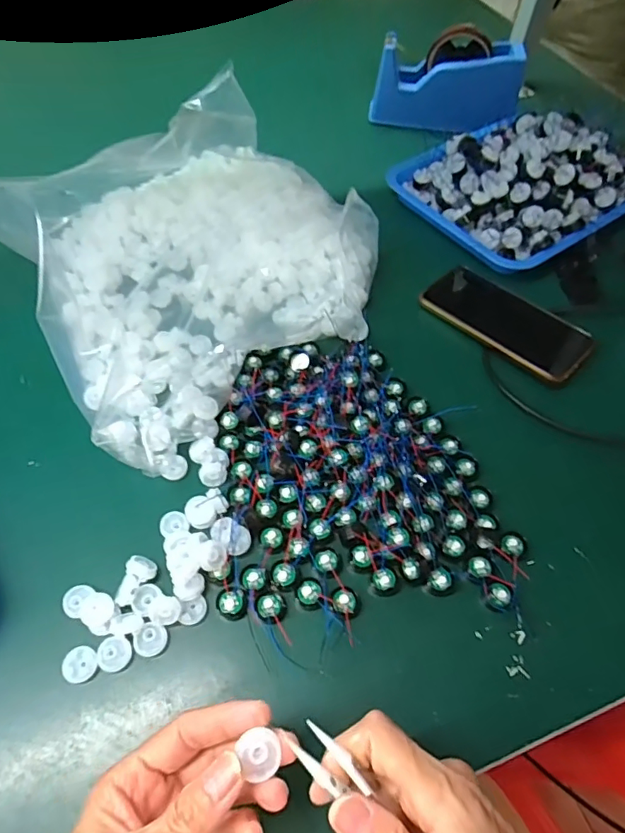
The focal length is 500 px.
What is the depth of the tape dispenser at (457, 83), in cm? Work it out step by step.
Endpoints: (376, 80), (519, 91)
True span ~ 19.6 cm
Apparent span = sqrt((519 - 376)**2 + (91 - 80)**2) = 143 px
Depth = focal length * true span / apparent span = 500 * 19.6 / 143 = 68.5 cm
